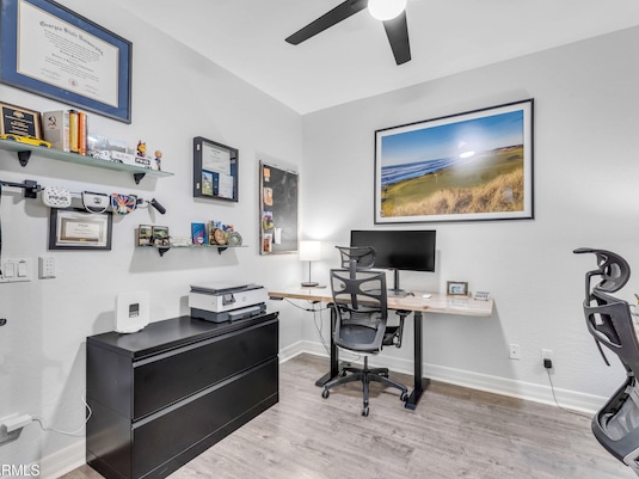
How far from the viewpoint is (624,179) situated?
2.07m

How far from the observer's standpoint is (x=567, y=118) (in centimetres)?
225

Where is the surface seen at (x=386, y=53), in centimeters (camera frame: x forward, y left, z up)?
(243, -53, 146)

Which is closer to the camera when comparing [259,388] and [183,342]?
[183,342]

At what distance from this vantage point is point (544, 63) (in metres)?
2.34

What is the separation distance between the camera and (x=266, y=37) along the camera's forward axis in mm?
2306

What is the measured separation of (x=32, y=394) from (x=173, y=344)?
682mm

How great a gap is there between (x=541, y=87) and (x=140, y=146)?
2.95 metres

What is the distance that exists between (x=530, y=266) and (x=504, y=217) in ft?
1.42

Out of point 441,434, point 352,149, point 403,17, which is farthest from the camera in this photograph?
point 352,149

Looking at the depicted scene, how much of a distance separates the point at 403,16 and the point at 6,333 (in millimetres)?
2543

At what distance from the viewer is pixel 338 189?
11.1ft

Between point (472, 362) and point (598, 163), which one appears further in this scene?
point (472, 362)

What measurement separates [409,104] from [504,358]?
7.90 feet

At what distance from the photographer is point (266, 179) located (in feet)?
10.2

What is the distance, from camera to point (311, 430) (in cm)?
208

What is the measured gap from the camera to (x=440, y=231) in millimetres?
2792

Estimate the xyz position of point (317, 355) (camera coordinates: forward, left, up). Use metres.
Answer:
(3.46, 0.02, -1.27)

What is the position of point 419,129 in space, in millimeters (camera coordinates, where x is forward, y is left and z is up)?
(2873, -943, 1028)

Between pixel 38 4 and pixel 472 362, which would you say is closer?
pixel 38 4

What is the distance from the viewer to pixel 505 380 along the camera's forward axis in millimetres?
2476

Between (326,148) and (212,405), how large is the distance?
264cm

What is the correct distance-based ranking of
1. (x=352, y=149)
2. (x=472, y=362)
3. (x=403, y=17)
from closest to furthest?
(x=403, y=17)
(x=472, y=362)
(x=352, y=149)
